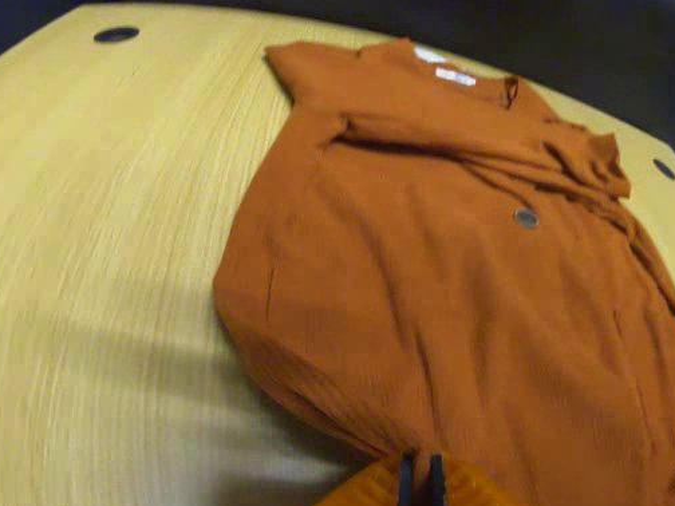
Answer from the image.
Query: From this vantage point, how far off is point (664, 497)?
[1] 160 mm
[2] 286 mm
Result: 1
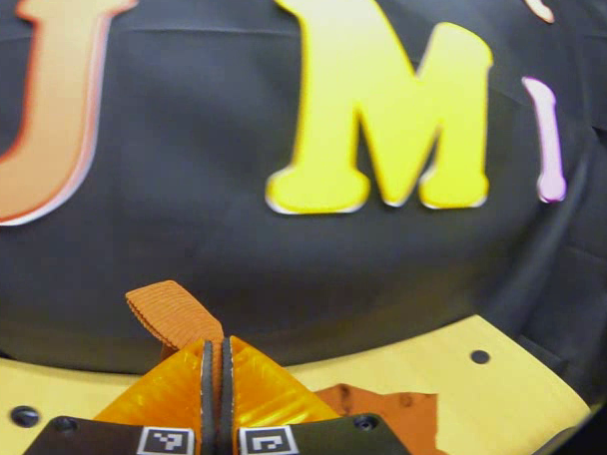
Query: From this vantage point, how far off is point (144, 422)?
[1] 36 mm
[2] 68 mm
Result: 2
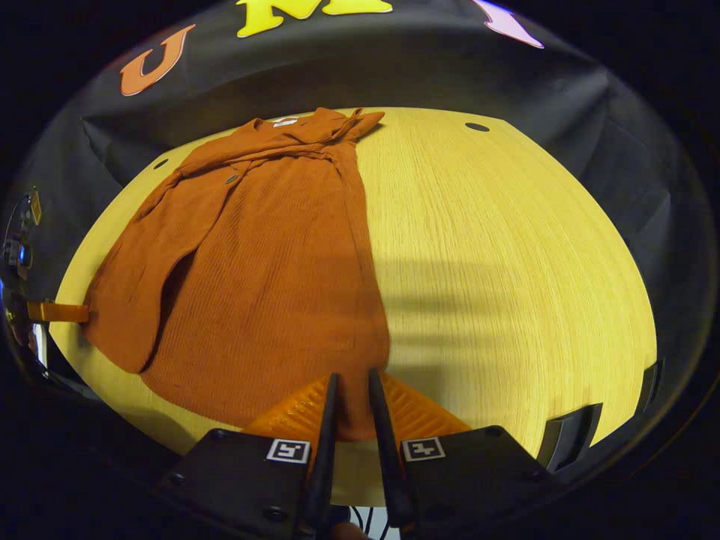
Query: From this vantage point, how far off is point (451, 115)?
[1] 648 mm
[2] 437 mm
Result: 2
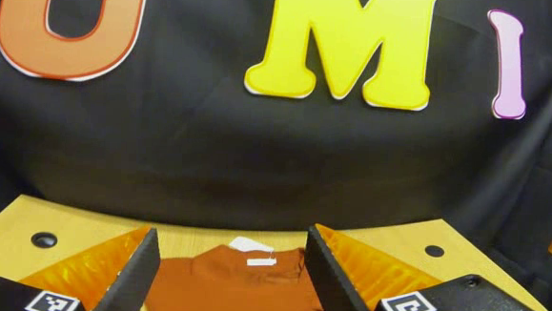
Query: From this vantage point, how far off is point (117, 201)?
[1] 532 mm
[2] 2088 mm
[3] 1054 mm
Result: 1
